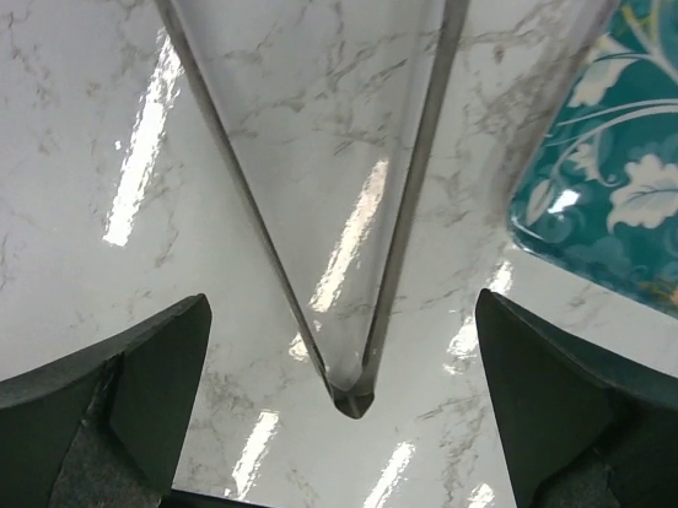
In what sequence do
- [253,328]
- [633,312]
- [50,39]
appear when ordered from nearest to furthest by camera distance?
[50,39], [253,328], [633,312]

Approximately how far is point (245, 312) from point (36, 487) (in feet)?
0.611

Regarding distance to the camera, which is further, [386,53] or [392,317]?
[392,317]

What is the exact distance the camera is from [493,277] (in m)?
0.271

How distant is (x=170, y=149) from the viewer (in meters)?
0.219

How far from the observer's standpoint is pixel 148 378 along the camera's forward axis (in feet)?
0.347

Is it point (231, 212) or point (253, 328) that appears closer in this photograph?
point (231, 212)

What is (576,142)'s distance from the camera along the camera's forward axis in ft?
0.802

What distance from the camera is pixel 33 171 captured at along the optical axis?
21.4 cm

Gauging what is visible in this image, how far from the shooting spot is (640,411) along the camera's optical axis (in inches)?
2.67

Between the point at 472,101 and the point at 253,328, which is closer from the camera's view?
the point at 472,101

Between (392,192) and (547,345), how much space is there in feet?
0.496

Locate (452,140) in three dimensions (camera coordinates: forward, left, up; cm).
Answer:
(23.8, -5.6, 5.6)

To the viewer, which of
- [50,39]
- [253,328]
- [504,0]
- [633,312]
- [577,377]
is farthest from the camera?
[633,312]

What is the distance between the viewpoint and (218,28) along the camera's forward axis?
0.669 ft

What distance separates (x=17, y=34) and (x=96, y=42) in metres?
0.030

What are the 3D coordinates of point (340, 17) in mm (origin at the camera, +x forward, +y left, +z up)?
(210, -1, 104)

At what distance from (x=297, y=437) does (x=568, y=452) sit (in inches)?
8.87

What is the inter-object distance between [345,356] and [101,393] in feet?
0.646

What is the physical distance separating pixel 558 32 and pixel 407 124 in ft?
0.277

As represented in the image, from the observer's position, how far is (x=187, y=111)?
0.214 metres

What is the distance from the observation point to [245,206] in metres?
0.234

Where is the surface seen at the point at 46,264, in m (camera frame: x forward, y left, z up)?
(0.230, 0.140, -0.005)
